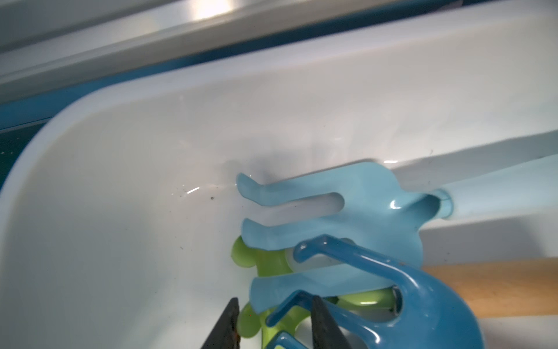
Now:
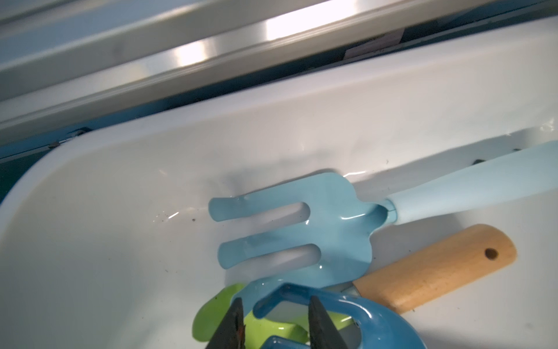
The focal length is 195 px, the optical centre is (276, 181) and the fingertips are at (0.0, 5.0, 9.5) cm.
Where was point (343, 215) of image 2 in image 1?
[386, 205]
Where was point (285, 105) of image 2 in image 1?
[325, 67]
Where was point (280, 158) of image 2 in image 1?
[312, 142]
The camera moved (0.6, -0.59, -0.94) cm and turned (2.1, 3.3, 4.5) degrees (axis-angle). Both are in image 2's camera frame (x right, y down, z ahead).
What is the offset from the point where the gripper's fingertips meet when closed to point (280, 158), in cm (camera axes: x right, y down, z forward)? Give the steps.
Match in image 1: (312, 142)
Lens distortion: small, but non-square pixels can throw off triangulation
Depth ~ 11.4 cm
Right of the camera = (x - centre x) * depth / focal length = (280 - 276) * 11.4 / 195 = 0.2 cm
Down from the camera = (y - centre y) * depth / focal length = (158 - 181) * 11.4 / 195 = -1.3 cm
From the fingertips = (right, down, depth) - fingertips = (0.2, -1.3, 11.4) - (0.0, 5.0, 9.5) = (0.2, -6.3, 1.9) cm
Between the fingers? no
